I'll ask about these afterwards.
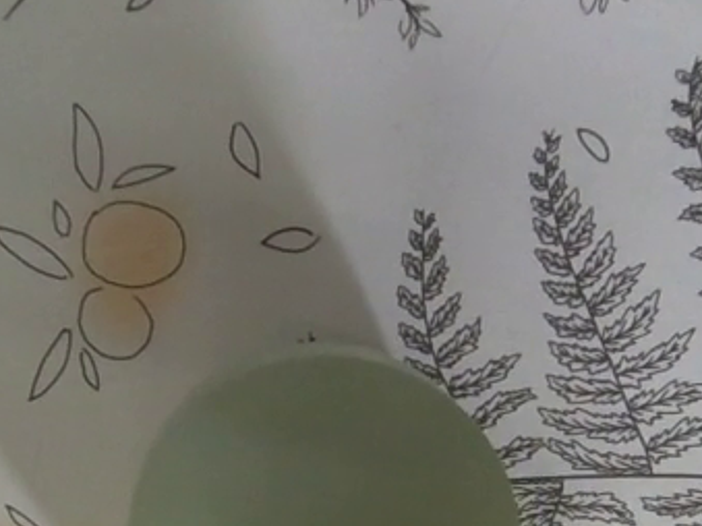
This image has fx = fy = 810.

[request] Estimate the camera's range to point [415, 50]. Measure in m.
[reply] It's roughly 0.104m from the lens.
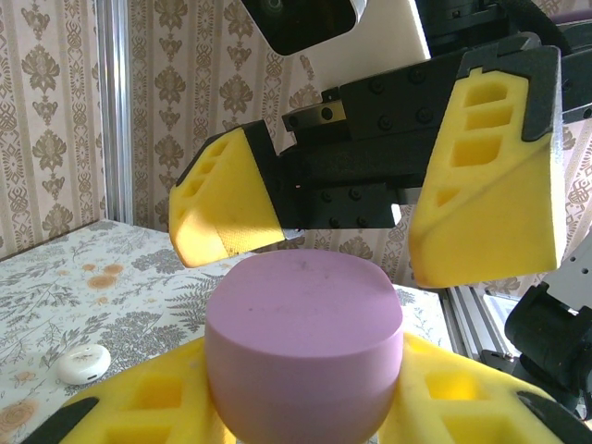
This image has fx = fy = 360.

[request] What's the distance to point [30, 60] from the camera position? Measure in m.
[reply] About 0.570m.
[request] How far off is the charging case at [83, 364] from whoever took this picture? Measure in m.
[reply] The depth is 0.373m.
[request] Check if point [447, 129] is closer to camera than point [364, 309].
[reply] No
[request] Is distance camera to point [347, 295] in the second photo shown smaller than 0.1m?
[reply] Yes
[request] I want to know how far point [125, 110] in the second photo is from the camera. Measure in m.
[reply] Approximately 0.744m.
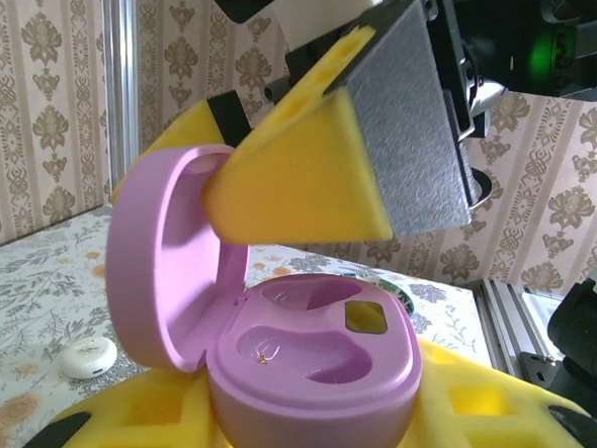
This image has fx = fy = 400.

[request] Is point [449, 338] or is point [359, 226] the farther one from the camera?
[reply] Point [449, 338] is more distant.
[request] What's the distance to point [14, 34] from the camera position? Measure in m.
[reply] About 0.562m.
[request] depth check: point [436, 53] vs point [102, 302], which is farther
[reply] Point [102, 302] lies farther out.
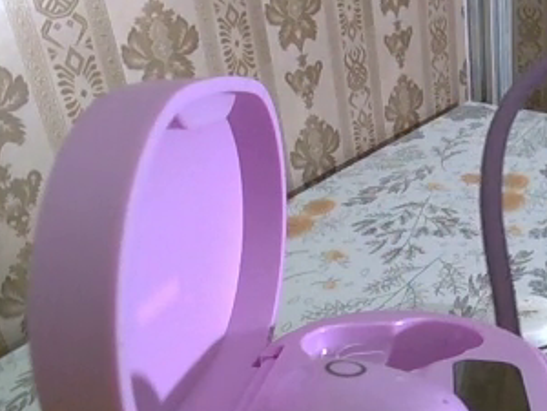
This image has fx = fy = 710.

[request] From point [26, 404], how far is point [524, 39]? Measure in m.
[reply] Roughly 0.650m.
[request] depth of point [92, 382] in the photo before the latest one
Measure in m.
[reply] It's 0.384m away.
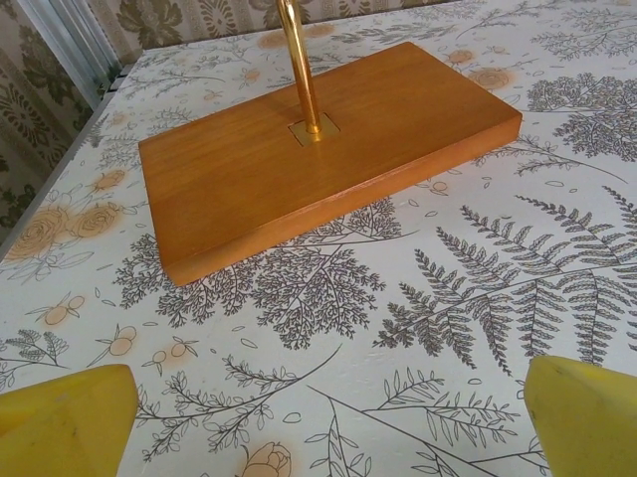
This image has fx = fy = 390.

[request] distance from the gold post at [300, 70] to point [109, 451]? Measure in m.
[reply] roughly 0.189m
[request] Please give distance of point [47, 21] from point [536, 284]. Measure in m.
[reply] I'd say 0.481m.
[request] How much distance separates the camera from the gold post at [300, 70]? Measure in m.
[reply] It's roughly 0.208m from the lens.
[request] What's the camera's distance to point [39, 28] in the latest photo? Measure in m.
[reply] That's 0.375m.
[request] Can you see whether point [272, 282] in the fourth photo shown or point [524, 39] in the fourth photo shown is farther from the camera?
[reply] Point [524, 39] in the fourth photo shown is the more distant one.
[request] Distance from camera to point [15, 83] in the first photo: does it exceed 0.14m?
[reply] No
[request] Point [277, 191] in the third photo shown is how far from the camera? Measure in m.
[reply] That's 0.082m.
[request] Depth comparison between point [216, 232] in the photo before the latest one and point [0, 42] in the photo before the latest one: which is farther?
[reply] Point [0, 42] in the photo before the latest one, I'd say.
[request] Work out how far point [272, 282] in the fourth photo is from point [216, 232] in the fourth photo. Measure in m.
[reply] It comes to 0.013m.
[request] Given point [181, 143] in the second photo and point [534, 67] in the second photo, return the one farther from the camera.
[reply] I'd go with point [181, 143] in the second photo.
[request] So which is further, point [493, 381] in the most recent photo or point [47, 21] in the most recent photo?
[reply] Point [47, 21] in the most recent photo.
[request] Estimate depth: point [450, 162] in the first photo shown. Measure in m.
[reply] Somewhere near 0.104m.
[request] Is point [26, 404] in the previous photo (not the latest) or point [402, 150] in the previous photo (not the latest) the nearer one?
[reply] I'd say point [26, 404] in the previous photo (not the latest).
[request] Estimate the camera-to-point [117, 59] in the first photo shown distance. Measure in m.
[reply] Approximately 0.099m.
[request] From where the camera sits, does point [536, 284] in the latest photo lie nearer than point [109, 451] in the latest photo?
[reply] No
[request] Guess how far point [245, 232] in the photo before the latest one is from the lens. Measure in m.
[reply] 0.108m.
